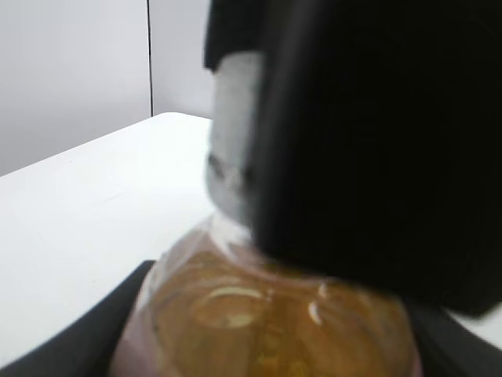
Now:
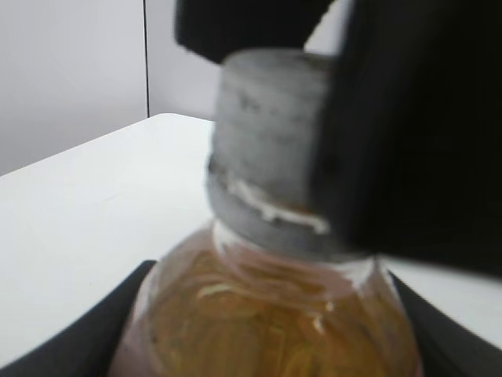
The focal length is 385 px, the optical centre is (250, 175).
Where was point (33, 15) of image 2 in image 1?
[37, 13]
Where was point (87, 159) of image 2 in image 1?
[90, 158]
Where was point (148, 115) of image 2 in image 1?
[152, 114]
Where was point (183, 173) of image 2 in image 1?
[185, 172]
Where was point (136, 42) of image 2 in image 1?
[139, 41]
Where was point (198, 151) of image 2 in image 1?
[201, 150]
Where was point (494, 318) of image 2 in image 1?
[495, 319]
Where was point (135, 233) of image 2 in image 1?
[136, 231]
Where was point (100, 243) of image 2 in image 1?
[101, 241]
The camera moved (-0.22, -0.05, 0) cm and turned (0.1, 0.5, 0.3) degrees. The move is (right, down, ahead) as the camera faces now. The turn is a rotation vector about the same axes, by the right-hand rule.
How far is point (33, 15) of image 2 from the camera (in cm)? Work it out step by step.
In image 1: (37, 13)
Lens distortion: small
With the camera's turn undone = (37, 13) rotated by (-0.1, -0.5, -0.3) degrees = (32, 14)
Disparity in x = 32 - 33 = -1 px, too small to triangulate
Depth ≈ 56.9 cm
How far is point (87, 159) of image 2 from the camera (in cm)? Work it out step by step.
In image 1: (90, 158)
Lens distortion: small
With the camera's turn undone = (90, 158) rotated by (-0.1, -0.5, -0.3) degrees = (86, 159)
Disparity in x = 86 - 87 = -1 px, too small to triangulate
Depth ≈ 53.8 cm
